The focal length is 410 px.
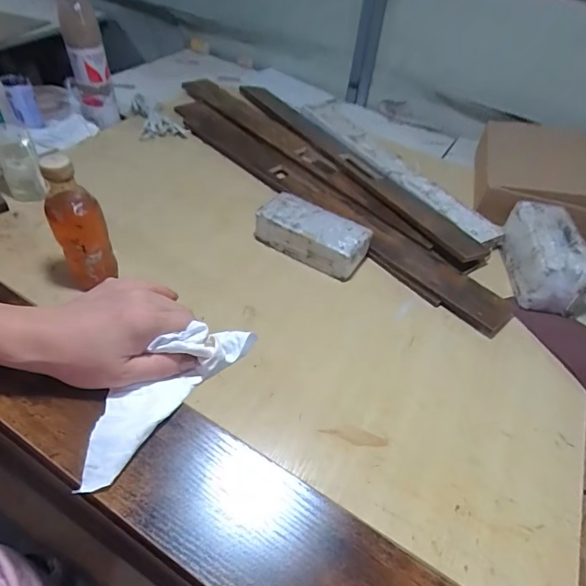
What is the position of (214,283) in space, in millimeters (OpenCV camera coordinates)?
(-141, -14, 750)

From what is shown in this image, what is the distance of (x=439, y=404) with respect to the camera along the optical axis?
1.930ft

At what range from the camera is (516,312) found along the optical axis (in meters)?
0.739

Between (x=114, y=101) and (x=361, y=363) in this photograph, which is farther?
(x=114, y=101)

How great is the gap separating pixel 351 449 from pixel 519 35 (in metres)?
1.216

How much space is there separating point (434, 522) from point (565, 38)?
51.61 inches

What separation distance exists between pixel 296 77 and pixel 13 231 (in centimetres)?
108.7

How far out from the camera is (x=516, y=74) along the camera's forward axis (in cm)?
125.7

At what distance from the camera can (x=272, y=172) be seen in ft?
3.239

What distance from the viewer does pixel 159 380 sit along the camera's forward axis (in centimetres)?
32.0

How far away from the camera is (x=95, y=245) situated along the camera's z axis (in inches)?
25.20

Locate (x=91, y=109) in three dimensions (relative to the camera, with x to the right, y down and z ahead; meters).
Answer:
(-0.509, -0.459, 1.104)

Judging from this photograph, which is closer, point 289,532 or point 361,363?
point 289,532

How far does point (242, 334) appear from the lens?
34.7cm

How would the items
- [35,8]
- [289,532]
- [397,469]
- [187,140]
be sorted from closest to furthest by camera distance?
[289,532] < [397,469] < [187,140] < [35,8]

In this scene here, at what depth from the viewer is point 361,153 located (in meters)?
1.060

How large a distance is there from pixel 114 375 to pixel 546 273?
27.55 inches

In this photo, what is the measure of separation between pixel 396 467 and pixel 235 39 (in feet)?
5.100

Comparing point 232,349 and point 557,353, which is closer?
point 232,349

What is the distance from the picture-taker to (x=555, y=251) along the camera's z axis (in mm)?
715

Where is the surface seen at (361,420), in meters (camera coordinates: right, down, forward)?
(0.095, 0.179, 0.551)

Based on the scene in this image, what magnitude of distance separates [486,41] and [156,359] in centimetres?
130.1

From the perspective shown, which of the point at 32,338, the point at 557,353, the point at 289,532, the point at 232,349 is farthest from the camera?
the point at 557,353
